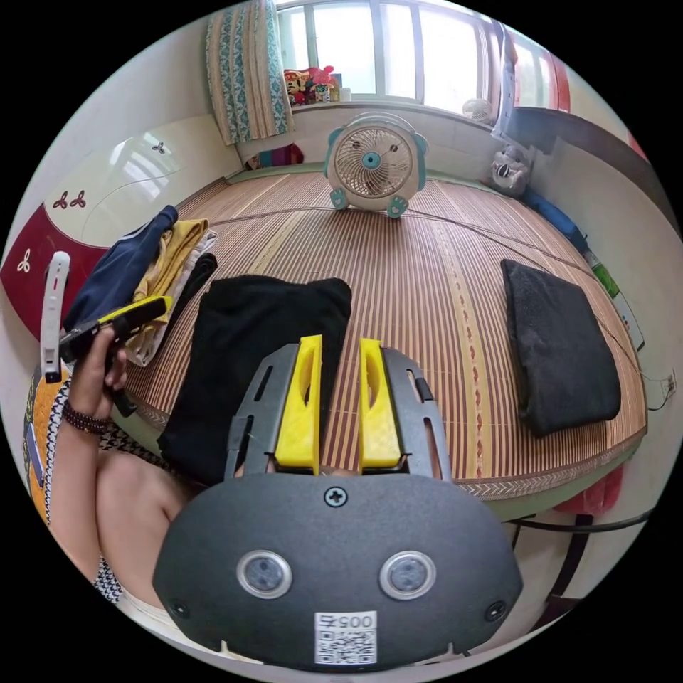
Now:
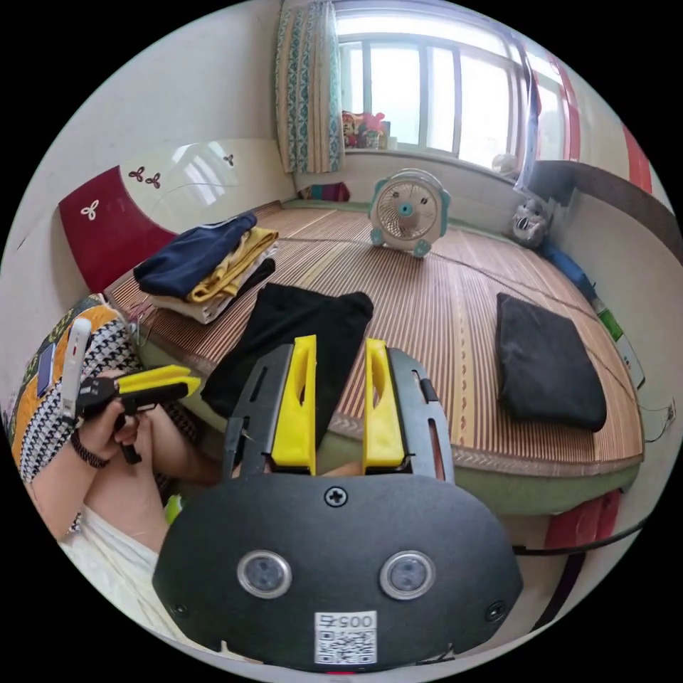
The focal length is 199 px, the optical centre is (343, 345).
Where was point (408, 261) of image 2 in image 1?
[382, 223]
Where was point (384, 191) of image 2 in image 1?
[341, 142]
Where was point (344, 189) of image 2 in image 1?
[296, 151]
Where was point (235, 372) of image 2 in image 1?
[189, 431]
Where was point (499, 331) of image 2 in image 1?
[513, 314]
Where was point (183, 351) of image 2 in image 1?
[136, 401]
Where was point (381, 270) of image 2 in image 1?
[350, 241]
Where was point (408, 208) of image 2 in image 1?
[374, 158]
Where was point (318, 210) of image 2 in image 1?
[268, 179]
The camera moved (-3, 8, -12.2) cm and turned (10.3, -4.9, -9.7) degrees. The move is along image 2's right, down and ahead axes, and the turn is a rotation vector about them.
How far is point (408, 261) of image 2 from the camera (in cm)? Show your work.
Same point in image 1: (382, 223)
Lens distortion: too large to triangulate
Depth by eye: about 68.2 cm
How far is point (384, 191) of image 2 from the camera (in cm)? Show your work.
Same point in image 1: (341, 142)
Lens distortion: too large to triangulate
Depth by eye: about 63.4 cm
